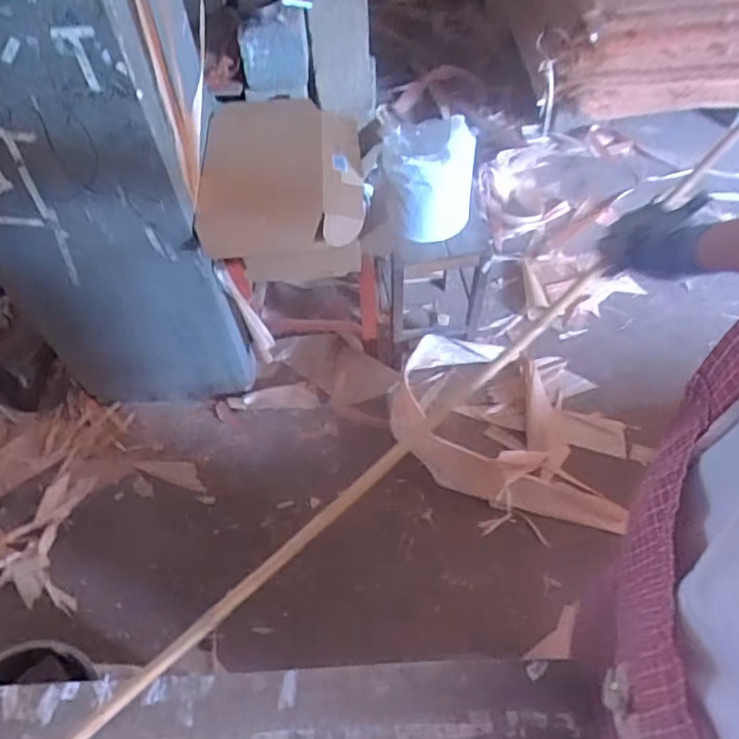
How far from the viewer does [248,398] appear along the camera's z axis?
1604 millimetres

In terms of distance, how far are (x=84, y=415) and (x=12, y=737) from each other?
1147mm

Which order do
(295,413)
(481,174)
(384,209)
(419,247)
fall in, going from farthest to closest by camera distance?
1. (481,174)
2. (295,413)
3. (419,247)
4. (384,209)

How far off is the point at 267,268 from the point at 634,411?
1.069 meters

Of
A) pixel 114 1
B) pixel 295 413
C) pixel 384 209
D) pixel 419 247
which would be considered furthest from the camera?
pixel 295 413

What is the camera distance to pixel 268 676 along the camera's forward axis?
0.582 metres

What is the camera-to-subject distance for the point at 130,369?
5.008ft

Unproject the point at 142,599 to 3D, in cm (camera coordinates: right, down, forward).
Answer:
(-50.1, 50.7, 133.9)

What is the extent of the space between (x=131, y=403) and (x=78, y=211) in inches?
25.52

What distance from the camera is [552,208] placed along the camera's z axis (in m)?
2.311

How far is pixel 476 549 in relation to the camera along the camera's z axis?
1.399 meters

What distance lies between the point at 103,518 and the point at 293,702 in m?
1.034

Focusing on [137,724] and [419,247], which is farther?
[419,247]

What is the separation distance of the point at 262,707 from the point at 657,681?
410mm

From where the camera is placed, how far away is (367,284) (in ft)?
5.804

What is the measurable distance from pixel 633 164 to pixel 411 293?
48.55 inches

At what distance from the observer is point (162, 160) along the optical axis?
3.429 ft

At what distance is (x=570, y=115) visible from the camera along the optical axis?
7.782 ft

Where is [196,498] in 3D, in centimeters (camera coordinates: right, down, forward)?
(-42.0, 31.3, 147.4)

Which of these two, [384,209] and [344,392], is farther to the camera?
[344,392]

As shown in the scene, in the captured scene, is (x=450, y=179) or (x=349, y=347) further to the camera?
(x=349, y=347)

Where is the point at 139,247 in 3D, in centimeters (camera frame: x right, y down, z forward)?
(-44.9, -23.9, 118.6)

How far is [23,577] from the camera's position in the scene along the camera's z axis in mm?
1363
